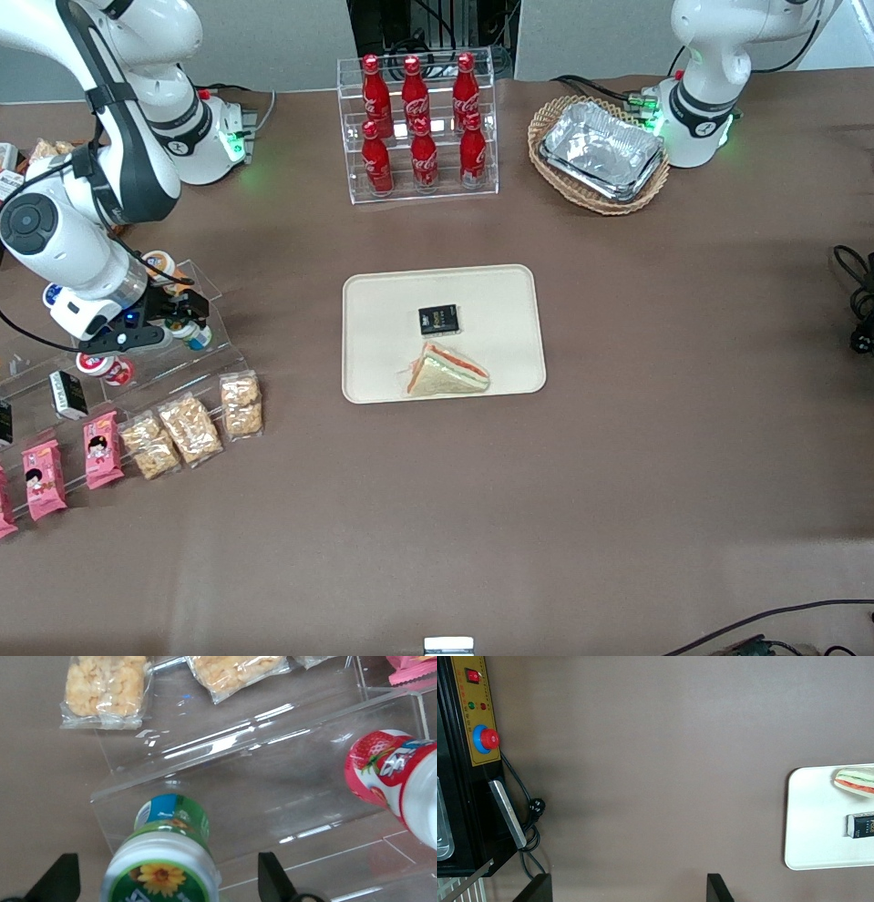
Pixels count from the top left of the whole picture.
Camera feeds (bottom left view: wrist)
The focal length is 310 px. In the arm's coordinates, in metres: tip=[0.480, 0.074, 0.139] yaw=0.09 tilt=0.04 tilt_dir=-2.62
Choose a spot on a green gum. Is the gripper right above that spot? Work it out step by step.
Green gum: at (162, 880)
Spot straight below the gripper: (171, 855)
Offset right in the image ≈ -0.002 m
Offset up in the image ≈ -0.002 m
Image right, in the arm's axes = (cos(yaw), sin(yaw)) = (cos(0.09), sin(0.09)) = (0.996, 0.090)
Image up, in the arm's axes = (-sin(yaw), cos(yaw)) = (-0.090, 0.996)
Move = offset right × image right + offset up × image up = -0.002 × (0.996, 0.090) + (-0.002) × (-0.090, 0.996) = (-0.002, -0.002) m
Goal = tip + move = (0.480, 0.074) + (-0.002, -0.002) = (0.478, 0.072) m
Length of the move = √((-0.002)² + (-0.002)²) = 0.003 m
Lined up (within 0.02 m)? 0.003 < 0.02, so yes
